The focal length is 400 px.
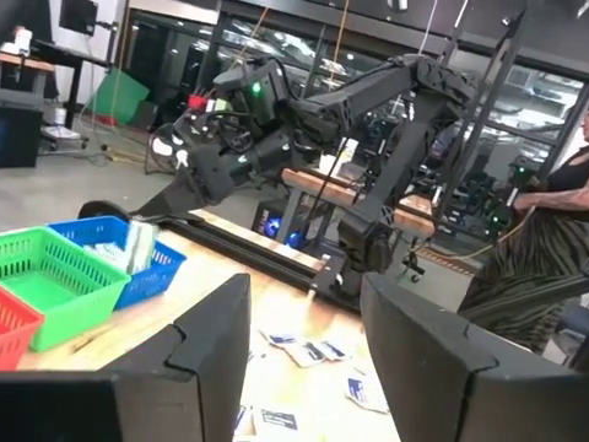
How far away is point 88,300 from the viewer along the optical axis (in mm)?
376

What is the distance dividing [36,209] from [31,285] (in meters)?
2.596

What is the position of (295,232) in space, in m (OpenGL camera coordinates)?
(0.000, -0.068, -2.327)

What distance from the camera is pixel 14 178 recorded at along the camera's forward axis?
296.1 cm

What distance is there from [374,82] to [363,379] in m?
0.396

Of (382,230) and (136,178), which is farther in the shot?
(136,178)

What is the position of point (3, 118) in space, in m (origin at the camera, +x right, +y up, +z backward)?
(-2.268, 0.798, -2.949)

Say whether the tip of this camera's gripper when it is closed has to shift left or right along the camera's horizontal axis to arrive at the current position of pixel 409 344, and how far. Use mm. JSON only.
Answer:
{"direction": "right", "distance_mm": 18}

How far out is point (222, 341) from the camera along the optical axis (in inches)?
2.76

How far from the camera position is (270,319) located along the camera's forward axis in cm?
56.6

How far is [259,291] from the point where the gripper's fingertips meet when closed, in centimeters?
54.1

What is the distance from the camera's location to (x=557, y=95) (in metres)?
4.180

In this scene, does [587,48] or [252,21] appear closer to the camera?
[587,48]

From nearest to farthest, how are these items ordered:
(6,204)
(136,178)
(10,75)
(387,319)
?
(387,319) < (6,204) < (10,75) < (136,178)

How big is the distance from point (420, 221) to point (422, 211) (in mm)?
155

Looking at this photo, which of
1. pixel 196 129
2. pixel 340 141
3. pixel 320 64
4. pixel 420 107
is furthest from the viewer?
pixel 320 64

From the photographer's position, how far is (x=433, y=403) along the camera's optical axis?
7.1 centimetres

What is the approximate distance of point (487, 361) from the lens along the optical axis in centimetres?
6.2

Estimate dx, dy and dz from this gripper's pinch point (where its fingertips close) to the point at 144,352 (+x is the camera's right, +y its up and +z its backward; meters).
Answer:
(-0.028, -0.001, 0.048)

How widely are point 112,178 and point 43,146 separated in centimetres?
81.4

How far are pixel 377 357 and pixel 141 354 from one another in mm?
56

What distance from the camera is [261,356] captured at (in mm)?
477

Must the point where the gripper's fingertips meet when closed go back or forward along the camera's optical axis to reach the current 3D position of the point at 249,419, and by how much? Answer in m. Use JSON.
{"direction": "forward", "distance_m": 0.267}

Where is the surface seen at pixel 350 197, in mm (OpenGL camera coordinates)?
(272, 118, -1981)

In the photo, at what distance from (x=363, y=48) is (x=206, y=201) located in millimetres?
4650

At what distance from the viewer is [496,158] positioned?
4433 mm

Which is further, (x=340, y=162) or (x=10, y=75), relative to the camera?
(x=10, y=75)
